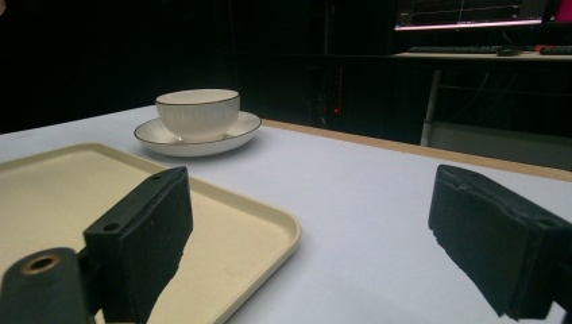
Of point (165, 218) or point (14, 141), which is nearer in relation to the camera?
point (165, 218)

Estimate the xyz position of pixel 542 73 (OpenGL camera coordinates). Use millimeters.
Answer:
(766, 262, -867)

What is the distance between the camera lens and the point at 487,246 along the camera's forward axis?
0.220ft

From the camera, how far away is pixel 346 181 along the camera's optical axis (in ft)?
1.066

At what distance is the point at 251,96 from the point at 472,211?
5.250 ft

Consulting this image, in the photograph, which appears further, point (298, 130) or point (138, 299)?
point (298, 130)

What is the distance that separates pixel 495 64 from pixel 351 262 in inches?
40.45

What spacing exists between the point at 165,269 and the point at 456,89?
76.28 inches

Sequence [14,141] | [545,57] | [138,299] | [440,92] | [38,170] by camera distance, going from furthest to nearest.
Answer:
[440,92]
[545,57]
[14,141]
[38,170]
[138,299]

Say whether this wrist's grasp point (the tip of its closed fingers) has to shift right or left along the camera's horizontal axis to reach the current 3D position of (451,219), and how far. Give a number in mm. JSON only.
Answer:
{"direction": "right", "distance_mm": 38}

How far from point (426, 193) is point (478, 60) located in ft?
2.931

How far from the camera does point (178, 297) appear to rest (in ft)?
0.585

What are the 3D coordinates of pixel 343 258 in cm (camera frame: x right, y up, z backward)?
(4.2, -7.0, -21.2)

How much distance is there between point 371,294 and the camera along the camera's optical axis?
18.2cm

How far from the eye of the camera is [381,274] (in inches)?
7.78

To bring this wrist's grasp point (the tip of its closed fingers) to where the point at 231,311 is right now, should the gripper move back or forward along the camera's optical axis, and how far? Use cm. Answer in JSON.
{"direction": "forward", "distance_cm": 4.9}

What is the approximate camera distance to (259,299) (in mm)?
180

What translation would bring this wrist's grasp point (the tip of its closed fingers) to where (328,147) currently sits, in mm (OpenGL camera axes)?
(53, 27, -312)

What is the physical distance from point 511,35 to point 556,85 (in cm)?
37.3

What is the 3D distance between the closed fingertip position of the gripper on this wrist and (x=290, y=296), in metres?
0.104

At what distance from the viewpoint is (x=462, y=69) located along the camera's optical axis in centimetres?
98.8

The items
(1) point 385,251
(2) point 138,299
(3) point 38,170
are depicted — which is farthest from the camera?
(3) point 38,170

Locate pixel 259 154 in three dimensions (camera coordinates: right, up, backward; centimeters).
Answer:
(-3.5, 1.0, -39.9)

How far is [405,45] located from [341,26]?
0.383 m

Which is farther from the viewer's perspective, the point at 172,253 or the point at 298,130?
the point at 298,130

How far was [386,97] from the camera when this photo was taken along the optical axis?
5.739 ft

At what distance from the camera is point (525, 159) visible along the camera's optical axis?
1.454 metres
